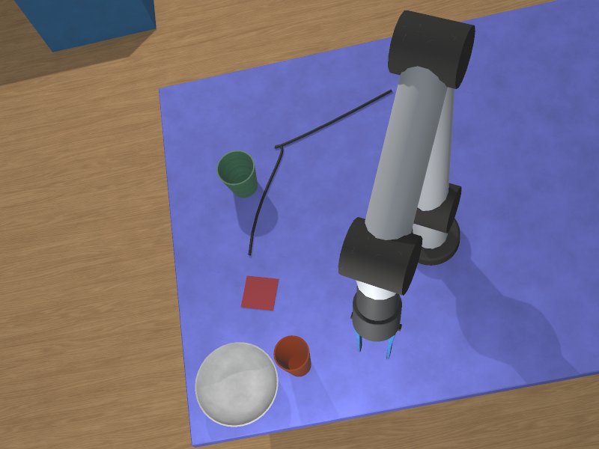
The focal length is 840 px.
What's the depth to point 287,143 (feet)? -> 6.3 feet
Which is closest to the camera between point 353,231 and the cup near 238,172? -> Point 353,231
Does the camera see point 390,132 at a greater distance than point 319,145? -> Nope
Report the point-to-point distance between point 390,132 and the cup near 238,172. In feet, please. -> 2.4 feet
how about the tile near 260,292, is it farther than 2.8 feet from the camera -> Yep
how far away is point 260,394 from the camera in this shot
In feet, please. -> 5.6 feet
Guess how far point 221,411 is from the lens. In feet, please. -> 5.6 feet
